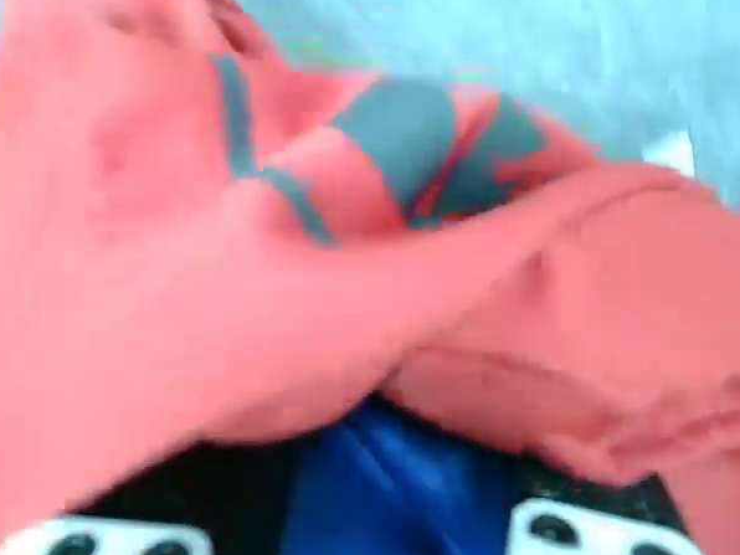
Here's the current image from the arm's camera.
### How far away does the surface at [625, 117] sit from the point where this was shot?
approx. 166 millimeters

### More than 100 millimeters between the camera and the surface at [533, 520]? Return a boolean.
false

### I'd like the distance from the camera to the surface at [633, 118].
approx. 166 millimeters

